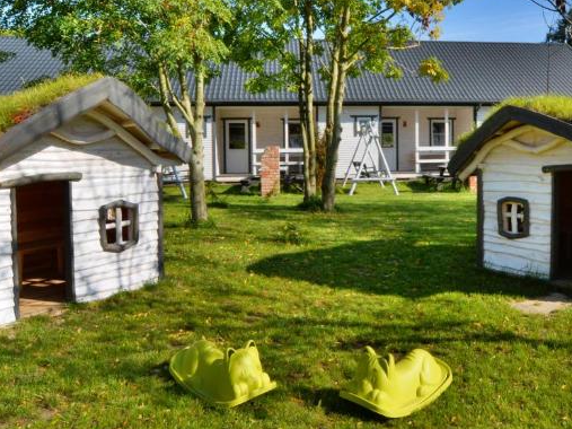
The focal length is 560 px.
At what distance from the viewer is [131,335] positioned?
7.00 meters

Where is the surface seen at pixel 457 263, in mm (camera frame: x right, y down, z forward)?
(3007, 841, 9645)

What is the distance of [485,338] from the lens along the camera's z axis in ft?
20.9

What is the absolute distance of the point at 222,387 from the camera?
5.19m

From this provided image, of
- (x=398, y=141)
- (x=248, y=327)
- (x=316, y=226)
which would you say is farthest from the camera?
(x=398, y=141)

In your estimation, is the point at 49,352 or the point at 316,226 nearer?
the point at 49,352

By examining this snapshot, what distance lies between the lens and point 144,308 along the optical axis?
7.99 meters

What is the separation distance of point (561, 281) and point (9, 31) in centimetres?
1313

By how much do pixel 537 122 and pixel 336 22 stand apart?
943 centimetres

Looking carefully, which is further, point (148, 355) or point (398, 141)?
point (398, 141)

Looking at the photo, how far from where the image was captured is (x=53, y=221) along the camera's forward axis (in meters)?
10.2

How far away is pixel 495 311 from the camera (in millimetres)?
7215

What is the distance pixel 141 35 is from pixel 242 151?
44.1 ft

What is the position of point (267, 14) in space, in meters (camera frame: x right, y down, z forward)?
(-0.44, -5.15, 14.00)

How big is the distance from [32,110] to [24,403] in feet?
11.9

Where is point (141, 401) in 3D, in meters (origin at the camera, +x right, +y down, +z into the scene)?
(-1.26, 1.64, 5.37)

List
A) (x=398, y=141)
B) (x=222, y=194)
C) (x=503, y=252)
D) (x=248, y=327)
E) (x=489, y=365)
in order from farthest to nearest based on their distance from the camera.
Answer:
1. (x=398, y=141)
2. (x=222, y=194)
3. (x=503, y=252)
4. (x=248, y=327)
5. (x=489, y=365)

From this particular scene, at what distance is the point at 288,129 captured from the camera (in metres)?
24.9

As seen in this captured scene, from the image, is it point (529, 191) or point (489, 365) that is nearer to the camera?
point (489, 365)

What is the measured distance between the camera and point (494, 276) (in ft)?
28.8

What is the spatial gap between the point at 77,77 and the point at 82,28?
3.39 meters

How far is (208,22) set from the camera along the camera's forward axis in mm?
11639

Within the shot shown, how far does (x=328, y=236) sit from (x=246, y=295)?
4.48 meters
